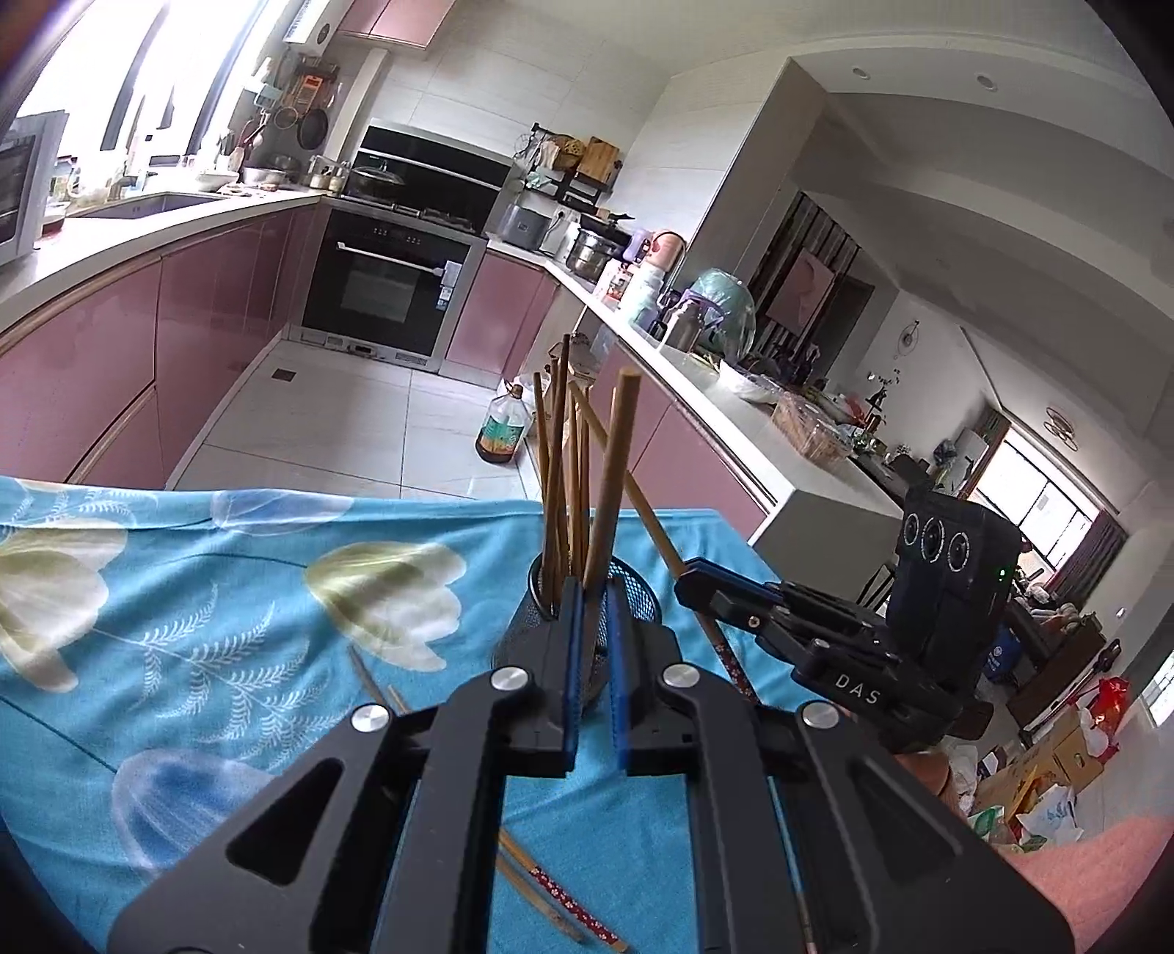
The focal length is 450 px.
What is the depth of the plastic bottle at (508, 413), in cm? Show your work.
Physical span ~ 33.6 cm
Edge pixels: (486, 460), (521, 388)
Span in pixels = sqrt((521 - 486)**2 + (460 - 388)**2) = 80 px
Distance = focal length * physical span / span in pixels = 450 * 33.6 / 80 = 189.0 cm
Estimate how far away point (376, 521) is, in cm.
34.8
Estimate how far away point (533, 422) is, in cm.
192.9
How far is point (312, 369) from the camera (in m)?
1.829
